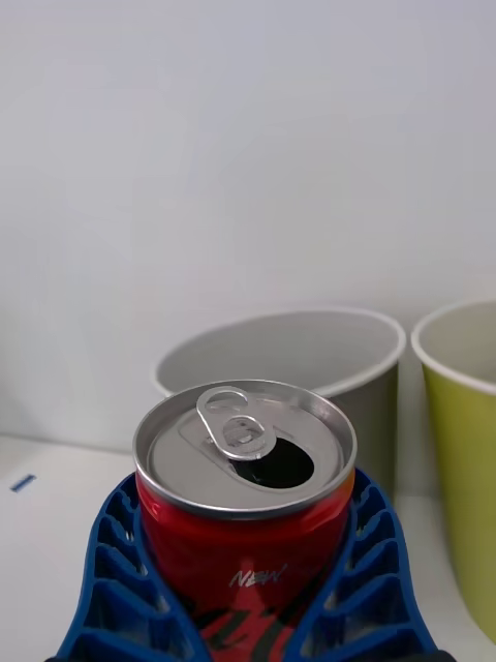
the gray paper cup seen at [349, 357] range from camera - 38.4 centimetres
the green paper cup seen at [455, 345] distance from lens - 32.8 centimetres
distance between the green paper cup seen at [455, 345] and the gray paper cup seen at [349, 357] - 9.2 centimetres
